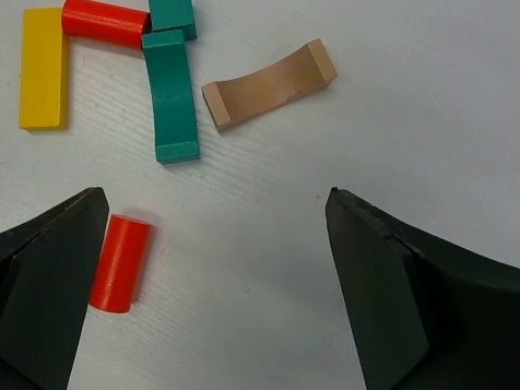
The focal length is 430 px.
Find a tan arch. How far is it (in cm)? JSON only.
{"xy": [270, 84], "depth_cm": 25.9}
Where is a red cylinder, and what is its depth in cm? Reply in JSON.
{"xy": [107, 23], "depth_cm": 25.2}
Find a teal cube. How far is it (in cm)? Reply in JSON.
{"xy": [170, 10], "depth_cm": 25.0}
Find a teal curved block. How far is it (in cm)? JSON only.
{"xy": [170, 97], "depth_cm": 25.7}
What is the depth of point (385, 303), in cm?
9.5
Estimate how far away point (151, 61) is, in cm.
25.2
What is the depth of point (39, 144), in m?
0.264
